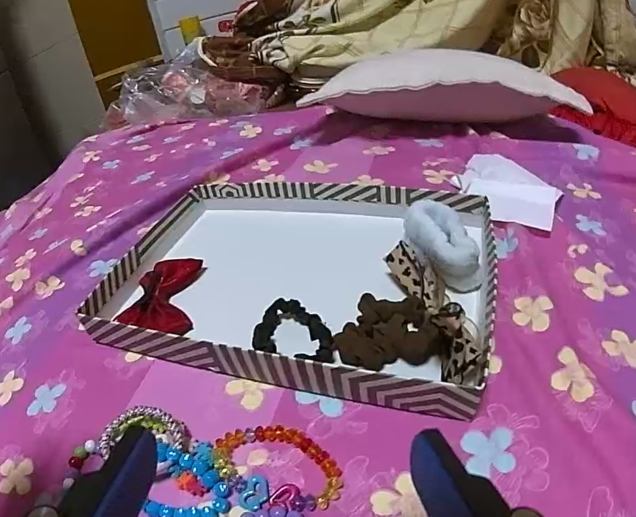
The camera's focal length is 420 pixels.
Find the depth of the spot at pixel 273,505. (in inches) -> 8.1 inches
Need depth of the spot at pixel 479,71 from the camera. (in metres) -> 0.525 metres
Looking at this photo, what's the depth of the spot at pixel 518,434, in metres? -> 0.222 metres
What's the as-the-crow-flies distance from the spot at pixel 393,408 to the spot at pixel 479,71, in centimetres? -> 49.3 centimetres
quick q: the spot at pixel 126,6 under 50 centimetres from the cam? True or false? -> false
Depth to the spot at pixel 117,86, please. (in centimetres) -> 105.7 centimetres
